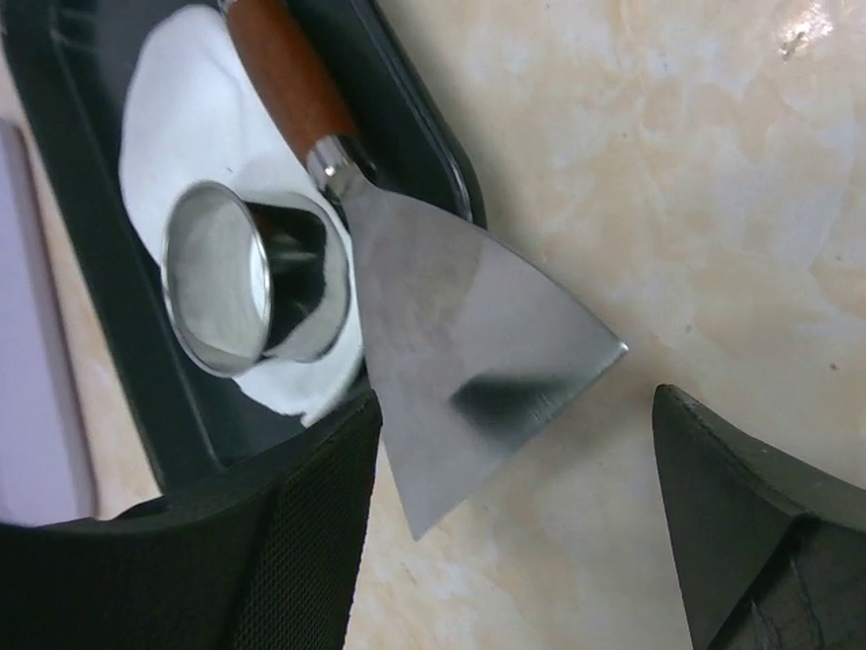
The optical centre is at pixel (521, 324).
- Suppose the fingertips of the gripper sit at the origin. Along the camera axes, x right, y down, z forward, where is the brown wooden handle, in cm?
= [-7.7, -10.2, 4.1]
